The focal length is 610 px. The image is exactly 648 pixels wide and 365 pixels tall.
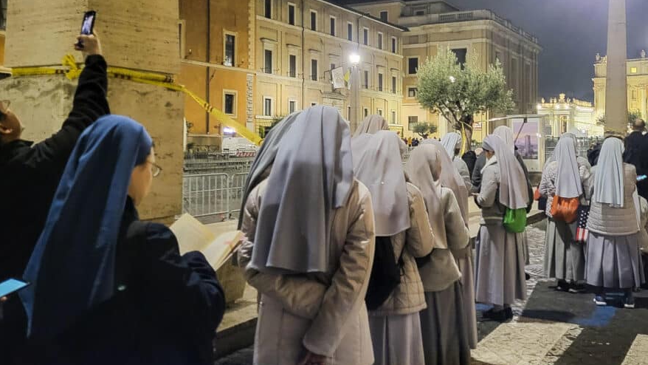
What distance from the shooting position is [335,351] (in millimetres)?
2480

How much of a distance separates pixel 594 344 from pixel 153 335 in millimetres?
4455

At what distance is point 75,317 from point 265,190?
927 mm

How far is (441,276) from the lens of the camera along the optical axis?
3.88m

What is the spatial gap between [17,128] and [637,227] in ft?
19.4

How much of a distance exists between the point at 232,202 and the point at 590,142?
765 inches

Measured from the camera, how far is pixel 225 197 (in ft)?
35.0

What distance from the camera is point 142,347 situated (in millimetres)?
1878

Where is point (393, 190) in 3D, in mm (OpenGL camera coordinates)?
(384, -42, -3348)

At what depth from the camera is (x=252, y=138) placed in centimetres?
856

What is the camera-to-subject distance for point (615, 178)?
6.08 metres

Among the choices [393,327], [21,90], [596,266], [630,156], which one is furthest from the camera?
[630,156]

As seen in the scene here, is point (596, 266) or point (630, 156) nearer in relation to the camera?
point (596, 266)

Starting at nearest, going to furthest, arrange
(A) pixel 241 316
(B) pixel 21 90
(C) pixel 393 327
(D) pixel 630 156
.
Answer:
(C) pixel 393 327 → (B) pixel 21 90 → (A) pixel 241 316 → (D) pixel 630 156

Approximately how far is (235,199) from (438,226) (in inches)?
287

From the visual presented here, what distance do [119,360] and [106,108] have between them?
1.26 meters

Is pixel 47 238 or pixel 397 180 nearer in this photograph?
pixel 47 238

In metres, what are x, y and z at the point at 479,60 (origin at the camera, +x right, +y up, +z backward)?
(15.40, 12.11, -58.91)

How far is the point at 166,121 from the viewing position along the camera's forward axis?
4.87 meters

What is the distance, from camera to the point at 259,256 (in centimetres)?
247

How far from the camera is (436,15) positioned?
60698mm

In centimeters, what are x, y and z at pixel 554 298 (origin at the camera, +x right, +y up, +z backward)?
(261, -131, -675)

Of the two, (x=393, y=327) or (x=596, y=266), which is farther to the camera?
(x=596, y=266)
